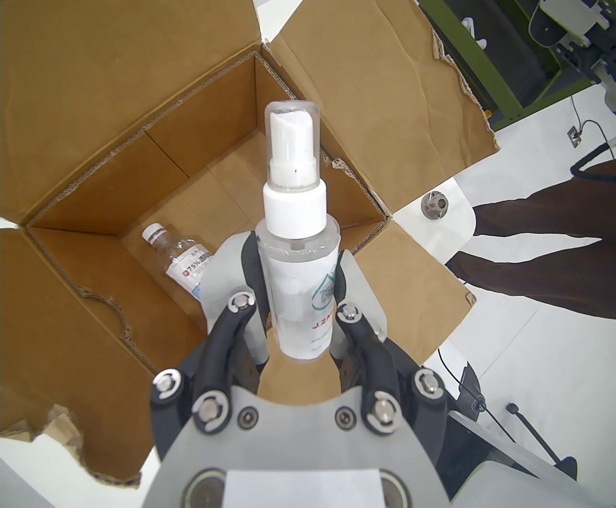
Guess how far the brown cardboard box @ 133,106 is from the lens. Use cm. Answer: Approx. 19.8 cm.
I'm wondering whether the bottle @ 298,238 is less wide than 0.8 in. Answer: No.
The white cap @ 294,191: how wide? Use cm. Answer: Approx. 2.0 cm.
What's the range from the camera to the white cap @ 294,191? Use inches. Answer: Approx. 3.5 in.
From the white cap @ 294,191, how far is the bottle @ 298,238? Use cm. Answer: Approx. 2.1 cm.
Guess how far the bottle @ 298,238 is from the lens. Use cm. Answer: Approx. 9.9 cm.
